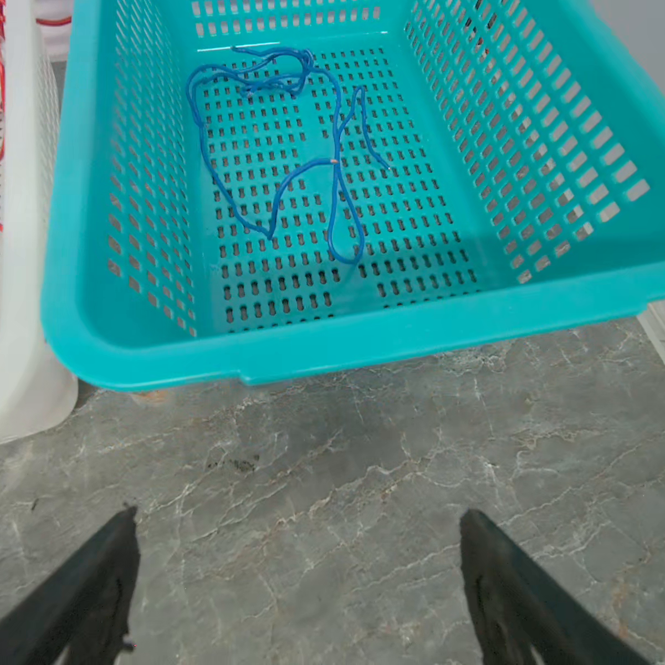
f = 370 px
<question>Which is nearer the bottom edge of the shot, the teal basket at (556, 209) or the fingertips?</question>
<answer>The fingertips</answer>
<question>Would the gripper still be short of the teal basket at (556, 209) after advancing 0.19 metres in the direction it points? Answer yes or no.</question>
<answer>No</answer>
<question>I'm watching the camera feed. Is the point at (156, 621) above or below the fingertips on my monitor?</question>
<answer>Below</answer>
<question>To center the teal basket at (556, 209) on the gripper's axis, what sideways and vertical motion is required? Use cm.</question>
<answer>Right 14 centimetres, up 5 centimetres</answer>
